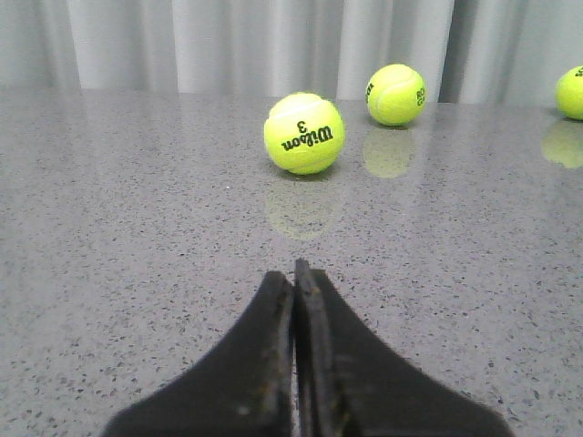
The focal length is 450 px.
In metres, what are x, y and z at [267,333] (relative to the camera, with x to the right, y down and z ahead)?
(-0.005, 0.026, 0.086)

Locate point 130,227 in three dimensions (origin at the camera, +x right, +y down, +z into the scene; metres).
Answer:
(-0.106, 0.019, 0.296)

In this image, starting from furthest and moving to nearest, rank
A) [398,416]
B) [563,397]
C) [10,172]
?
[10,172]
[563,397]
[398,416]

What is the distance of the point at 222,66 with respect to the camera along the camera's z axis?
63.9 cm

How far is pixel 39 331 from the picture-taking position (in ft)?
0.68

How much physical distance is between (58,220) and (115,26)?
410 mm

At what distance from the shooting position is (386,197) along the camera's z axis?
0.35 meters

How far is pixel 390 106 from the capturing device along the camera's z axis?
0.49 meters

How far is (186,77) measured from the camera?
62.9 centimetres

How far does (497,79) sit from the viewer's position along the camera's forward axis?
0.64 meters

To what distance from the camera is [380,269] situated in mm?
258

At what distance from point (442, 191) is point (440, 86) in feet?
1.11

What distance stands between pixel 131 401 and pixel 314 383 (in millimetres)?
124

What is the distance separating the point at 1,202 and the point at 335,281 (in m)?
0.25

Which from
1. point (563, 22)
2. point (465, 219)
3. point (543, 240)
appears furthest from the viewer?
point (563, 22)

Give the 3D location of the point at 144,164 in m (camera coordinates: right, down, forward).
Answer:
(-0.130, -0.030, 0.394)

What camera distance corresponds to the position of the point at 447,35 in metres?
0.61

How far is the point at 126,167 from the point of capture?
38.6 centimetres

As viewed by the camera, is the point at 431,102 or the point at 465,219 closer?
the point at 465,219

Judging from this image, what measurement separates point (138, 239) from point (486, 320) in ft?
0.67

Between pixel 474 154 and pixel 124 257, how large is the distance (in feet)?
1.10

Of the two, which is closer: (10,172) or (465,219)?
(465,219)

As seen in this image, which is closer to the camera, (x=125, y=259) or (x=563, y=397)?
(x=563, y=397)
